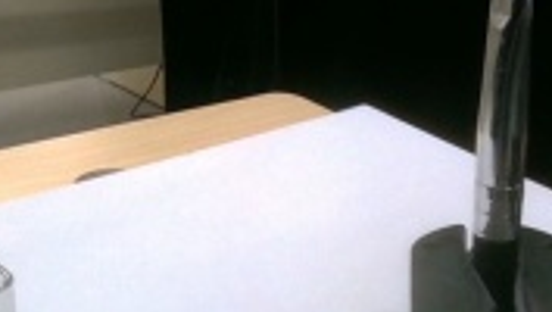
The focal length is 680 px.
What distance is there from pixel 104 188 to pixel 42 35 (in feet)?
4.282

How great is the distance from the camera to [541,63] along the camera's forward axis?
0.997 meters

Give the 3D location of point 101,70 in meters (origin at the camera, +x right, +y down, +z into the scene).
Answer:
(-0.408, -0.201, 1.804)

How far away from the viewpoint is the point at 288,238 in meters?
0.418

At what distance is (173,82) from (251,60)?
175mm

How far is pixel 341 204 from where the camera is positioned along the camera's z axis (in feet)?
1.525

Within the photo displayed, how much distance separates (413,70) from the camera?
121.2cm

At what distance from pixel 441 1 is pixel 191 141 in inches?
27.31

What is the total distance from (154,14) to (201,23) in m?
0.452

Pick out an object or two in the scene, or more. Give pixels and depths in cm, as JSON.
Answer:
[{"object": "makeup brush", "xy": [503, 70], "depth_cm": 8.5}]

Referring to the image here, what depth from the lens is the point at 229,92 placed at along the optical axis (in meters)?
1.541

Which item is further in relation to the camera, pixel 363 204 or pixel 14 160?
pixel 14 160

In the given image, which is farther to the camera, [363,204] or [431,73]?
[431,73]

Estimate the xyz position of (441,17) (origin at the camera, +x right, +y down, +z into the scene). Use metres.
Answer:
(0.276, -0.233, 1.135)

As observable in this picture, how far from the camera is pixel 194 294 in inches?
14.23

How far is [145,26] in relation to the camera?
1.842 m

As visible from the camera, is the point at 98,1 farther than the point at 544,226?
Yes

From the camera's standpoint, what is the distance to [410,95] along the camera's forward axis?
123.4 cm
